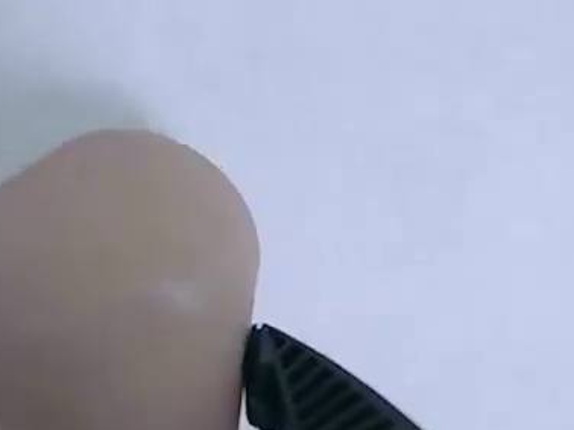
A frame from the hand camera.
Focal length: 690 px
**Work out how far the spot at (189,3) is from the camera's viewpoint. A rough figure will do. Spell it out.**
Seventeen centimetres.

**Camera distance of the spot at (444,31)? A rough figure will do. Spell it out.**
Seventeen centimetres.

**Find the distance between the spot at (412,371) and the camera. A rough figure will do. Spell it out.**
Twenty centimetres.

**Along the viewing direction, how far away is the spot at (362,242)? A rough figure will do. Spell it out.**
Eighteen centimetres.

**Give an estimate of the distance between the spot at (412,371) and the spot at (362,242). A rough figure will do. Spell it out.**
Four centimetres.

**Would you say the spot at (369,0) is behind the spot at (445,414), depth-wise, from the camera's view? Return a boolean.**
False

**From where this photo was taken, how far away is the spot at (88,102)? A rough figure will do. Spell it out.**
Seventeen centimetres.

